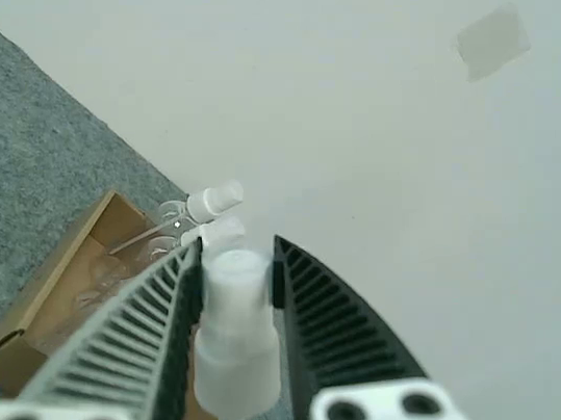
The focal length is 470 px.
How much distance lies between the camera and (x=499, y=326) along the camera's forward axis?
66.8 cm

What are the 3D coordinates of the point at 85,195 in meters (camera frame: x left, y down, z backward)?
(0.166, -0.012, -0.397)

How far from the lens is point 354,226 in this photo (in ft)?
1.933

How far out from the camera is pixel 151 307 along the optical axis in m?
0.101

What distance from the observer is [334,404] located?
0.243 feet

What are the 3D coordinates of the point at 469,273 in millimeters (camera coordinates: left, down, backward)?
(-245, 83, -621)

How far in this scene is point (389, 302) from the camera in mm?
657

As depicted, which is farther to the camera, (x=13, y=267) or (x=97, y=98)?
(x=97, y=98)

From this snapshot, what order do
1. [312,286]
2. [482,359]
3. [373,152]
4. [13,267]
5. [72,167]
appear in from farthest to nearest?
[482,359] > [373,152] > [72,167] > [13,267] > [312,286]

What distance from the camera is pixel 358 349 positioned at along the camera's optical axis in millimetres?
90

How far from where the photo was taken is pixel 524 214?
565mm

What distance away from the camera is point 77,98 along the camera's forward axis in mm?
499

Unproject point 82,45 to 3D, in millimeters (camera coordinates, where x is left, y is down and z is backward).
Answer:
(204, -170, -478)

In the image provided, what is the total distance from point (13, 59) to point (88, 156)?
11.1cm

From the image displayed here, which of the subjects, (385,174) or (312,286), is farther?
(385,174)

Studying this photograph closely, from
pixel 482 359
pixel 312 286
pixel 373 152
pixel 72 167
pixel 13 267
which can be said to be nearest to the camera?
pixel 312 286

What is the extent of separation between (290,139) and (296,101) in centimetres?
4.6

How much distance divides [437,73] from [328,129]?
12.3cm

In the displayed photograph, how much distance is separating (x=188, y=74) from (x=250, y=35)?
78 millimetres

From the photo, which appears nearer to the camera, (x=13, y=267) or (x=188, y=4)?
(x=13, y=267)

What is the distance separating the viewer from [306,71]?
482 millimetres

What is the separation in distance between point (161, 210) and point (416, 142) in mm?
290

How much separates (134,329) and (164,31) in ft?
1.428
